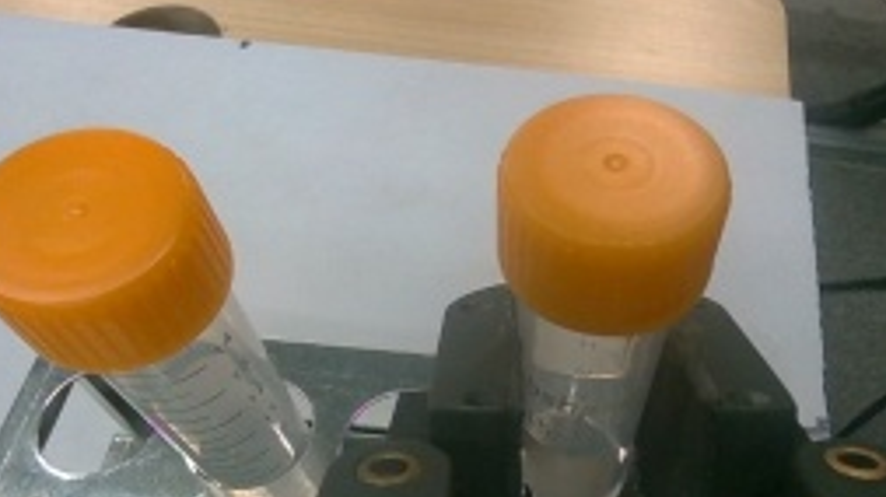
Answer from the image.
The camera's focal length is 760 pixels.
The camera sees the orange-capped tube at column 614, row 180 at a depth of 6.2 cm.
To fit around the orange cap at column 96, row 246, the fingers should spread 2.2 cm.
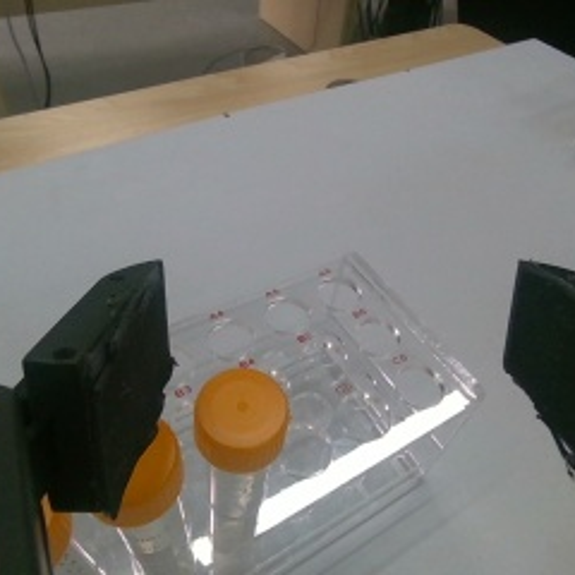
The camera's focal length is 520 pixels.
The camera sees the orange cap at column 240, row 410 at a depth of 11.1 cm.
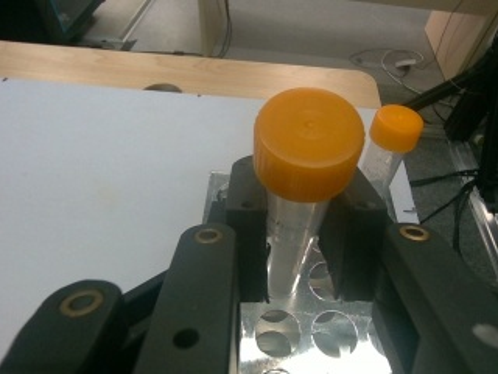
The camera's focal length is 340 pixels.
The camera sees the orange cap at column 397, row 128 at a depth of 14.2 cm.
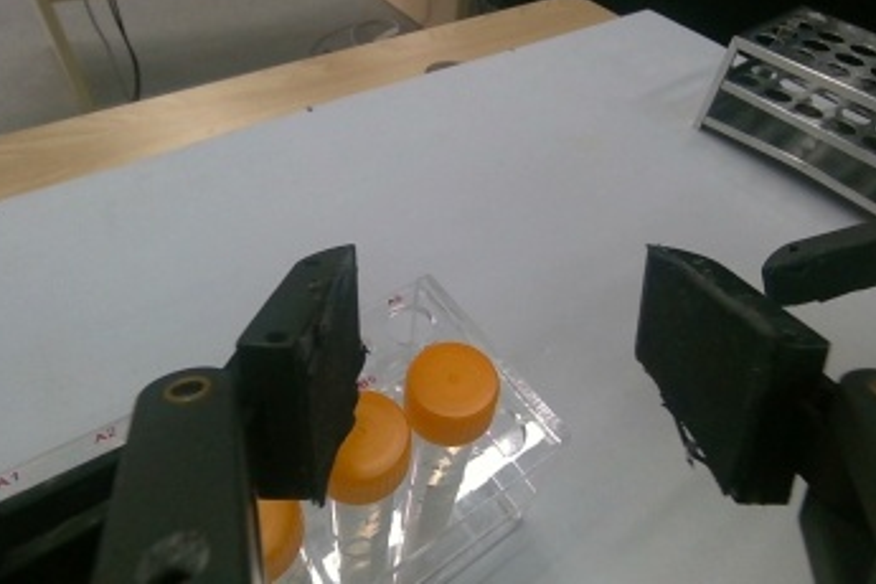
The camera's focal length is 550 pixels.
The camera sees the orange cap at column 453, row 382 at a depth of 12.1 cm.
